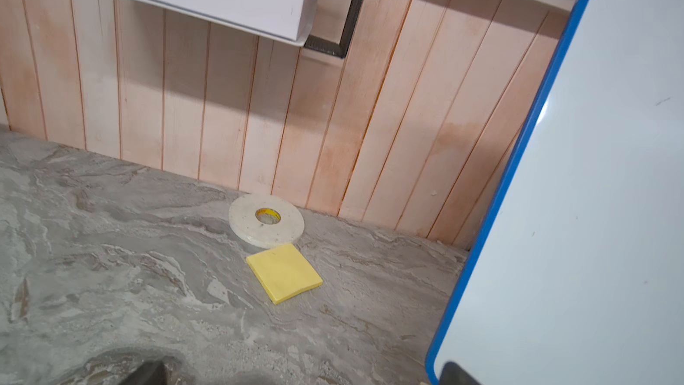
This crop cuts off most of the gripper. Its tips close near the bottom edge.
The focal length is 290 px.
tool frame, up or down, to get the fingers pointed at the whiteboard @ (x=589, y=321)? down
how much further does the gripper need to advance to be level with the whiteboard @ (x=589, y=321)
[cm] 8.5
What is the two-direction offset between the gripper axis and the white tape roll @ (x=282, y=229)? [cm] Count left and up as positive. 3.5, -14.6
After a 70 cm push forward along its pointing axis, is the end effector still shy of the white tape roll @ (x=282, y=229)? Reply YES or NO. NO.
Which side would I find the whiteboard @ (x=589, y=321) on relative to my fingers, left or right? right
